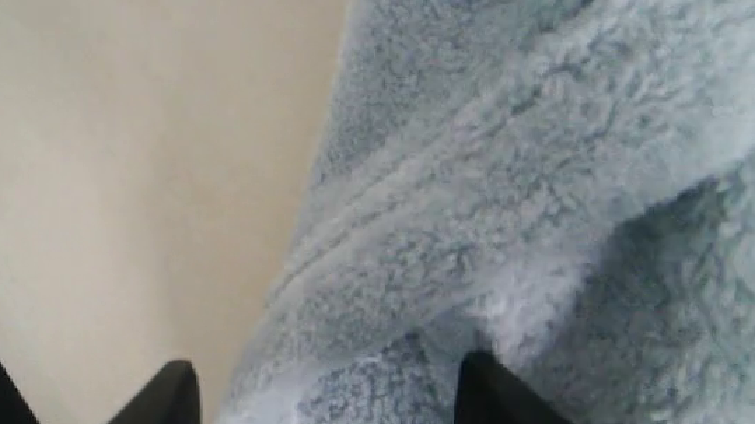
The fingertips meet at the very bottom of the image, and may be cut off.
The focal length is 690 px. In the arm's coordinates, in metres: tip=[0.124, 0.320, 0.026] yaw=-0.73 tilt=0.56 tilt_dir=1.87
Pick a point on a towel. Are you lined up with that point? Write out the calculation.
Towel: pixel (542, 188)
Spot straight below the gripper: (359, 383)
Gap right in the image ~ 0.037 m
Gap up in the image ~ 0.040 m
Image right, in the arm's axes = (cos(yaw), sin(yaw)) = (cos(-0.73), sin(-0.73)) = (0.745, -0.667)
Image up, in the arm's axes = (-sin(yaw), cos(yaw)) = (0.667, 0.745)
Move = gap right * image right + gap up * image up = 0.037 * (0.745, -0.667) + 0.040 * (0.667, 0.745) = (0.054, 0.005) m
New position = tip + move = (0.124, 0.320) + (0.054, 0.005) = (0.178, 0.325) m
Distance to move = sqrt(0.054**2 + 0.005**2) = 0.054 m
Lined up (within 0.02 m)? 0.054 >= 0.02, so no
